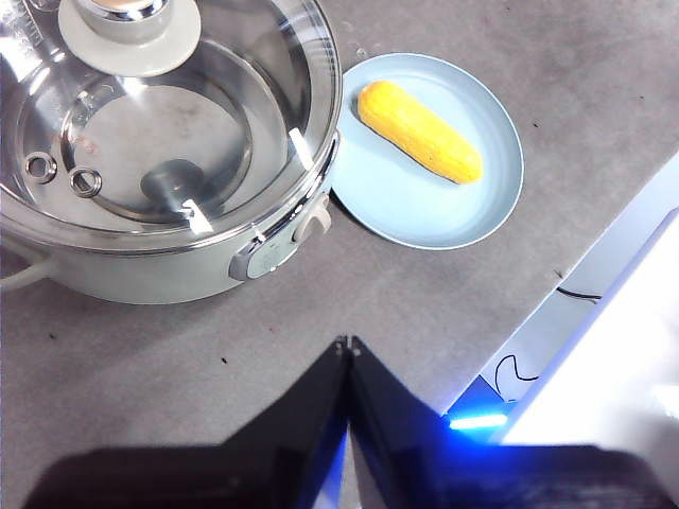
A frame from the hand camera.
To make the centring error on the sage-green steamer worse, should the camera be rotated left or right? right
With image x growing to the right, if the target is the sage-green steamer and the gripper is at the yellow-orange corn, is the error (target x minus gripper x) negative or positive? negative
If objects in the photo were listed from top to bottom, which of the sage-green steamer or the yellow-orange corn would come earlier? the yellow-orange corn
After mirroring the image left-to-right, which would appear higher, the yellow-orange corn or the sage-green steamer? the yellow-orange corn
